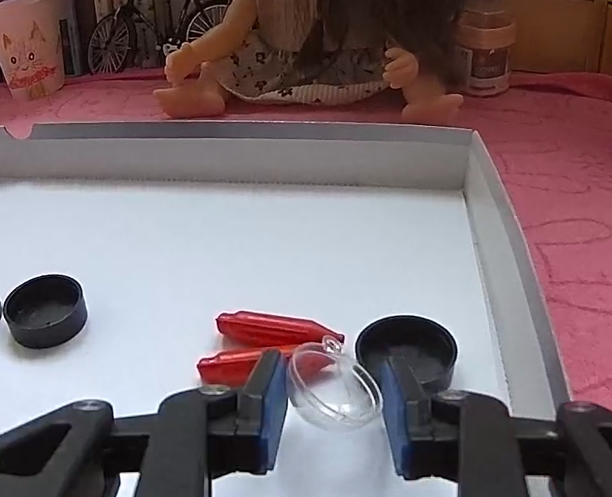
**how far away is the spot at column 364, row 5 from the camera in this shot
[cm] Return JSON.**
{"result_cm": 35.9}

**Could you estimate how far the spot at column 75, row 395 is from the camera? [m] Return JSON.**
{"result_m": 0.187}

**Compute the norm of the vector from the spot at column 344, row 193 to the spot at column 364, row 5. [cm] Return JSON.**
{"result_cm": 14.9}

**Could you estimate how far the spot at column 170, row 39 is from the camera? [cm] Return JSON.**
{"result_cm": 50.3}

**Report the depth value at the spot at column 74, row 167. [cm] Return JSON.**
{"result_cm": 31.6}

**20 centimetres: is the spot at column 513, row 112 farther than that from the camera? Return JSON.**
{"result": true}

